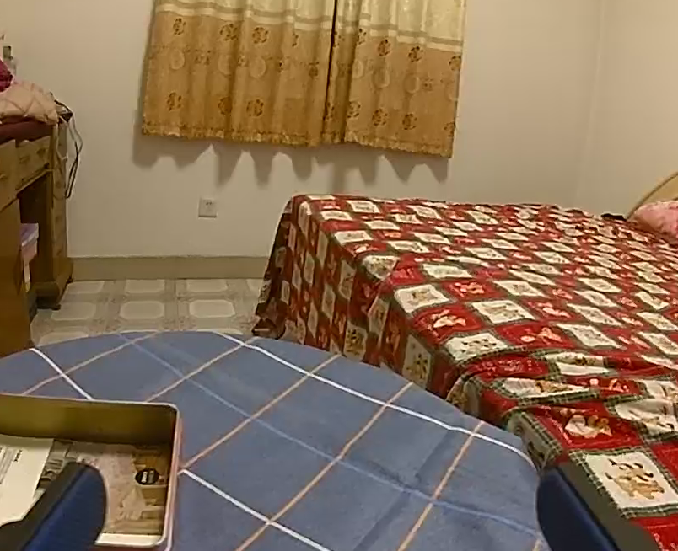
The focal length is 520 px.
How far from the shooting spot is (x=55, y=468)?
1.125 ft

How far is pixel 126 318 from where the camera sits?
199.7 cm

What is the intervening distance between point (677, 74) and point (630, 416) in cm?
254.5

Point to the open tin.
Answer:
(38,488)

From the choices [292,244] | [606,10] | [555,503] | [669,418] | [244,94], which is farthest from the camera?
[606,10]

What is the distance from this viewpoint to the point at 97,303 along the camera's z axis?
2.070 meters

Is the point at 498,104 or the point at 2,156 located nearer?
the point at 2,156

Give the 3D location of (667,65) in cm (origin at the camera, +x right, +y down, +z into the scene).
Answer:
(177.3, -117.3, 221.9)

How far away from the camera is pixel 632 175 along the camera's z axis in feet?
8.305

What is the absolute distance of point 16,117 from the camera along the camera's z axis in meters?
1.371

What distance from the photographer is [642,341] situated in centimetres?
73.9

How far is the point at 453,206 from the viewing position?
1709 millimetres

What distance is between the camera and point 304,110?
2.320 metres

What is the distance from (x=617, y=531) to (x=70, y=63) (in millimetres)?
2475

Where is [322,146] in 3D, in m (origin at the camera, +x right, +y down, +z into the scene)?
(-0.077, -0.635, 2.483)

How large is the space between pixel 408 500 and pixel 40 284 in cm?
203.2

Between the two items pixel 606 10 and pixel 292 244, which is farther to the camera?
pixel 606 10

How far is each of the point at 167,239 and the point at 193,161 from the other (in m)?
0.403
